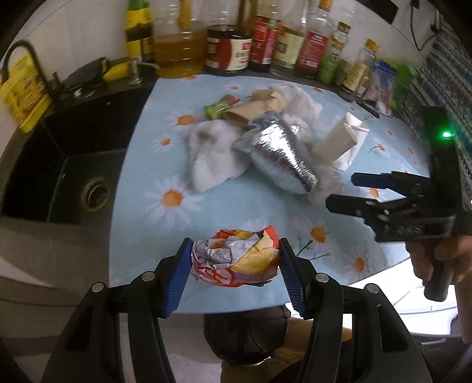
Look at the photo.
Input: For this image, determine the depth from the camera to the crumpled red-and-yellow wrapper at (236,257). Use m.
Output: About 0.093 m.
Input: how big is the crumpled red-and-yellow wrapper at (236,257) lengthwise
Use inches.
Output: Roughly 2.1 in at its longest.
